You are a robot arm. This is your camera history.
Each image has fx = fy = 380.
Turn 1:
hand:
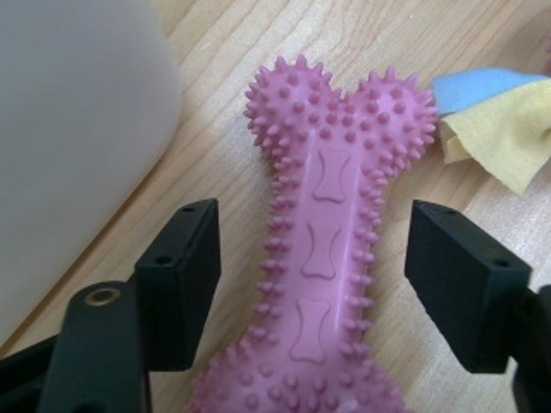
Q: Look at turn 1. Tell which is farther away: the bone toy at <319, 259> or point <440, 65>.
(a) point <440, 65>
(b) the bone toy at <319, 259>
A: (a)
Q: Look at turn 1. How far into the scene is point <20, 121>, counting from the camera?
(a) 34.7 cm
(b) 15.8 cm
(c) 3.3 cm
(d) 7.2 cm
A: (d)
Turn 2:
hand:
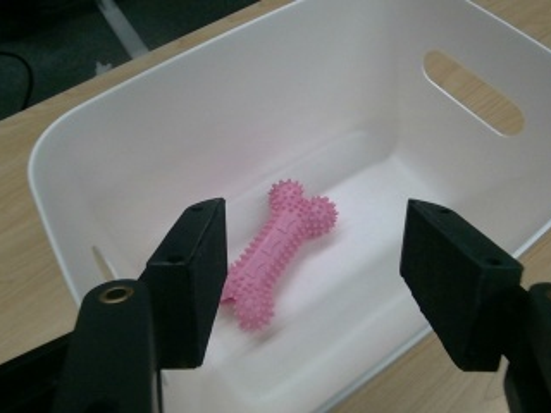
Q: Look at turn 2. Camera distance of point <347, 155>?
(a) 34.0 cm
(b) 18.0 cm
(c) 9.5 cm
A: (a)
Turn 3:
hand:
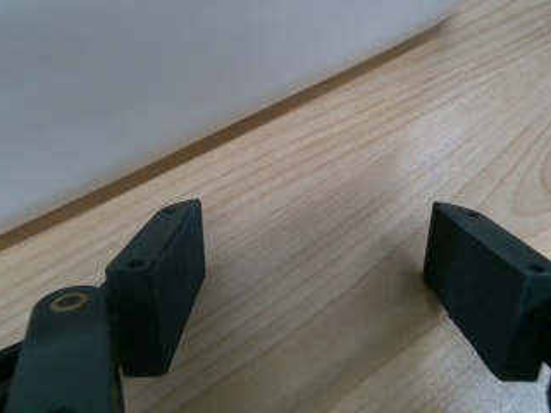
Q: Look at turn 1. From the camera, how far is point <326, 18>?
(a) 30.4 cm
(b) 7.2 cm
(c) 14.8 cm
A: (c)
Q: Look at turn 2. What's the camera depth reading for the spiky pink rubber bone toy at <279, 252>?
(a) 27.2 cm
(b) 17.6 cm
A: (a)
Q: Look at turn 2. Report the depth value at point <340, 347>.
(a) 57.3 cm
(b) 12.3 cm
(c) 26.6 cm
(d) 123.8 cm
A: (c)
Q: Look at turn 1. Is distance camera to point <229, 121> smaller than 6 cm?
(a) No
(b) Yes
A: (a)
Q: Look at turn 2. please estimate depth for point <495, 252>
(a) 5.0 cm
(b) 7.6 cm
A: (b)
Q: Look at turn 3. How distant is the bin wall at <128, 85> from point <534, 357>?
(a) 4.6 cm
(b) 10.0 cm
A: (b)
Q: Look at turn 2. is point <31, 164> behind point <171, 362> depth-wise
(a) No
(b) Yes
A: (b)
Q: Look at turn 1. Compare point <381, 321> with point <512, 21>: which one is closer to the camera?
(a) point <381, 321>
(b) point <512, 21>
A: (a)
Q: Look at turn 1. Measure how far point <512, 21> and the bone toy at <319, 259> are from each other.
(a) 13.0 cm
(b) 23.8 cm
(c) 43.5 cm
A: (a)
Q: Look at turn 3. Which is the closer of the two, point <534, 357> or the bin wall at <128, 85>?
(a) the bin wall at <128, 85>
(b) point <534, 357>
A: (b)
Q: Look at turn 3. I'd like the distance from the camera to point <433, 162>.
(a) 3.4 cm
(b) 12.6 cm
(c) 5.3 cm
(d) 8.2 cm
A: (b)
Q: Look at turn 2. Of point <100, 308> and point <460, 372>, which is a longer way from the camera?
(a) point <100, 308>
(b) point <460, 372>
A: (b)
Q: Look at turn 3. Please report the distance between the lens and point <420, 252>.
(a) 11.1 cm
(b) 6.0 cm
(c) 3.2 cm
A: (a)
